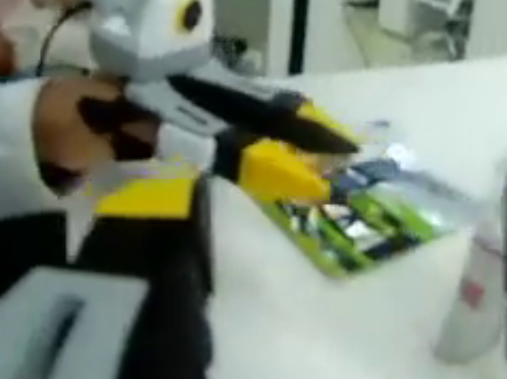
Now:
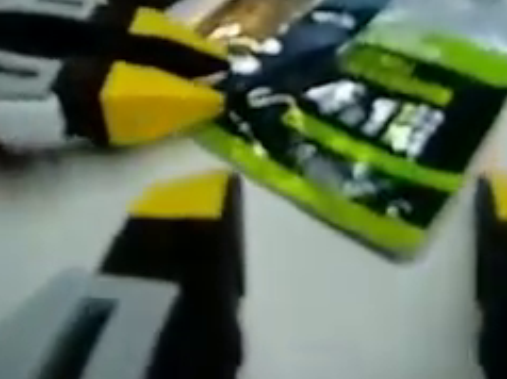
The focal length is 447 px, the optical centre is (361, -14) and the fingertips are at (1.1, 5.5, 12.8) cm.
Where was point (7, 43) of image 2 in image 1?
[195, 98]
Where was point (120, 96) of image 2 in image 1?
[257, 157]
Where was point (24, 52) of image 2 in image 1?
[205, 108]
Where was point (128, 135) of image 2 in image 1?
[249, 184]
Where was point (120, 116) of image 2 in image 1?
[249, 169]
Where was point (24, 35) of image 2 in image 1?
[210, 98]
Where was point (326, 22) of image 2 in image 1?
[351, 176]
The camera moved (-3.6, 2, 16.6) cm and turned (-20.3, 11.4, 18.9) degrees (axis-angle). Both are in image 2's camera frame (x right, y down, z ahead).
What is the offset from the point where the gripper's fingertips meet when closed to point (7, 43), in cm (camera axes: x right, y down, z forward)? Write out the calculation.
Match in image 1: (195, 98)
Lens distortion: too large to triangulate
Depth by eye ≈ 16.3 cm
Right of the camera ≈ -16.9 cm
Down from the camera ≈ 2.7 cm
From the fingertips = (right, down, depth) − fingertips = (-16.9, 2.7, 16.3) − (1.1, 5.5, 12.8) = (-18.0, -2.8, 3.5) cm
Is that point where the fingertips would close? no
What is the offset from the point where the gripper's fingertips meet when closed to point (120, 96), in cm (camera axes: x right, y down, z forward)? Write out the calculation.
Match in image 1: (257, 157)
Lens distortion: too large to triangulate
Depth by eye ≈ 15.6 cm
Right of the camera ≈ -9.6 cm
Down from the camera ≈ 4.4 cm
From the fingertips = (right, down, depth) − fingertips = (-9.6, 4.4, 15.6) − (1.1, 5.5, 12.8) = (-10.7, -1.1, 2.8) cm
Is that point where the fingertips would close? no
